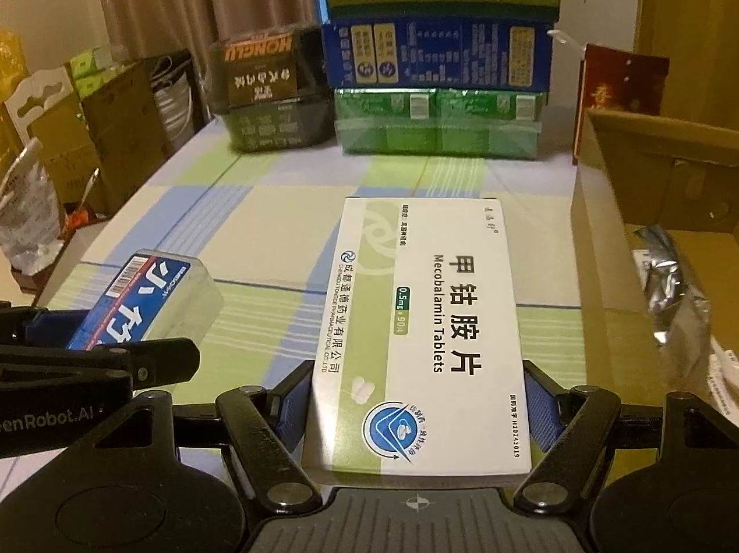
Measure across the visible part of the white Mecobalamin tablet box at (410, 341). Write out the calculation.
Actual size ~ 6.4 cm
Edges: (318, 340), (520, 344)
Apparent size = sqrt((520 - 318)**2 + (344 - 340)**2) = 202 px
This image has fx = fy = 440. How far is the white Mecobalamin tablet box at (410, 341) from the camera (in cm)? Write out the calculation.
Depth = focal length * actual size / apparent size = 440 * 6.4 / 202 = 13.9 cm
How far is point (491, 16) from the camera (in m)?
0.43
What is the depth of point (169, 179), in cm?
58.1
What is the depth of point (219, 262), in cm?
43.7
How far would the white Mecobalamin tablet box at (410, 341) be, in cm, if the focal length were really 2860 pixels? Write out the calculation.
Depth = focal length * actual size / apparent size = 2860 * 6.4 / 202 = 90.6 cm
